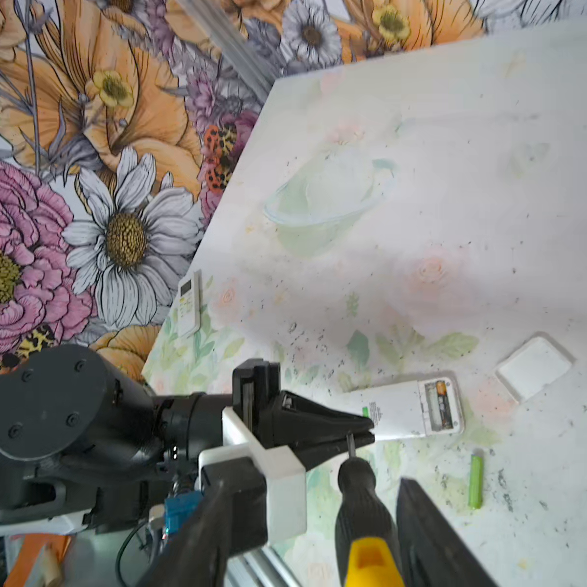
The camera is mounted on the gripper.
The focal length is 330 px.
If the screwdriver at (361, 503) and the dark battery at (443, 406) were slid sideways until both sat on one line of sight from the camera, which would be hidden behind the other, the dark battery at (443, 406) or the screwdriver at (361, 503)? The dark battery
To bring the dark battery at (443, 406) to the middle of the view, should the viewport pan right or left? Right
